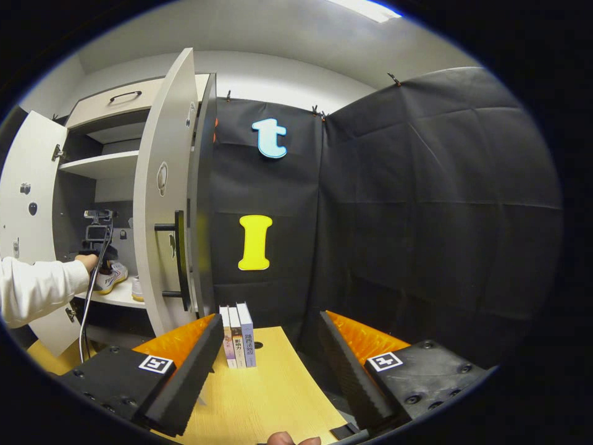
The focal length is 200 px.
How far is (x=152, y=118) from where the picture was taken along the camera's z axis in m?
0.16

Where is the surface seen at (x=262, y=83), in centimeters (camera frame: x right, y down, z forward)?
(-18.8, -107.5, 102.7)

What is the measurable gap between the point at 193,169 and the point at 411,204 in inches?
29.57

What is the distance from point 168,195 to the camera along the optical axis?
9.82 inches

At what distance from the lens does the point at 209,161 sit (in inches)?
23.28

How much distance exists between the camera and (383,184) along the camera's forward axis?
0.81 m

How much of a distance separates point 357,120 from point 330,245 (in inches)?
31.83

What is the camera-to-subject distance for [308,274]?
46.69 inches

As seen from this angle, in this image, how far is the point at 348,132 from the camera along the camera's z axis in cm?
100.8

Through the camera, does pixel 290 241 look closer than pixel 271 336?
No

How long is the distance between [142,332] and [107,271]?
269mm

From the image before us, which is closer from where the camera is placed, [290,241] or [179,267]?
[179,267]

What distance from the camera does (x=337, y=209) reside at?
1.07 meters

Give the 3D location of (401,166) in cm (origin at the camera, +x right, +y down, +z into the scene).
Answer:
(44.8, -26.4, 72.6)

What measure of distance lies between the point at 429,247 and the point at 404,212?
192 millimetres

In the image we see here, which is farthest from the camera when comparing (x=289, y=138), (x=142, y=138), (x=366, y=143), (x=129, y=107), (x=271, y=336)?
(x=289, y=138)

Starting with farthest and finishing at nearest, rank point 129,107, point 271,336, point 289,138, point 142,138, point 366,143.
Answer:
point 289,138, point 366,143, point 271,336, point 129,107, point 142,138

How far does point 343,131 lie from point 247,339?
122.8cm

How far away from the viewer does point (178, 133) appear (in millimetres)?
266

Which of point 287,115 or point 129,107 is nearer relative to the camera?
point 129,107

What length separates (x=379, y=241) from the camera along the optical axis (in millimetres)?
818

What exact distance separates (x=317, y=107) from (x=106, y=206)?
4.728 feet

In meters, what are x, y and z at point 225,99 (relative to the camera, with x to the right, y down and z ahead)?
(-0.392, -0.842, 0.920)
